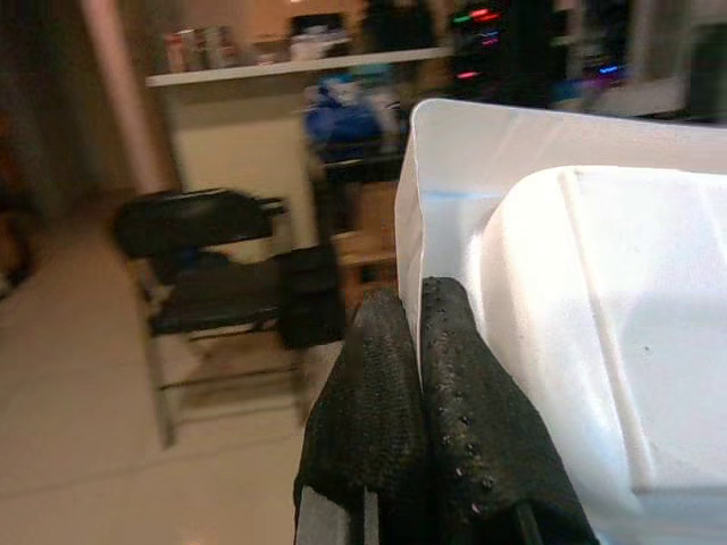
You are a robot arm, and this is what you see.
<question>How far does the point at 621,370 lie from the point of view of this shot? Use cm. Just the number.</question>
<answer>8.8</answer>
<question>Quick one: depth of the point at 684,293? Use cm. Just the number.</question>
<answer>9.7</answer>
<question>The point at 458,368 closer than 5 centimeters to the lens?</question>
<answer>Nope.</answer>
<question>How far apart are the point at 458,368 and the point at 502,140 in real space, point to point? Use cm. Just the number.</question>
<answer>7.9</answer>
<question>Tell me the distance from the viewpoint to the point at 646,208. Use cm. Just the number.</question>
<answer>10.8</answer>
<question>The point at 502,140 is further than the point at 661,320 by how much? Use cm. Just the number.</question>
<answer>3.0</answer>
